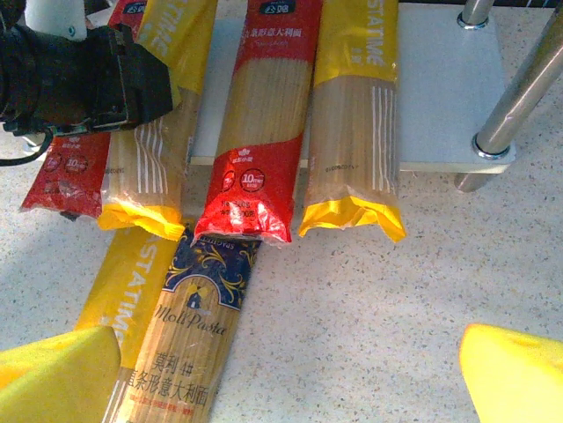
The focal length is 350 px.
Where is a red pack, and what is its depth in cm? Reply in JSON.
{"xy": [249, 203], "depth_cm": 27.4}
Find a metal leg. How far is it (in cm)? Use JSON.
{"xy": [540, 70], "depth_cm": 21.3}
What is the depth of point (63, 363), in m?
0.072
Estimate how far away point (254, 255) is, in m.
0.348
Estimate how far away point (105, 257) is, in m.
0.361
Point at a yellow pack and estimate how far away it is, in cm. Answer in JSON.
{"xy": [353, 144], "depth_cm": 28.1}
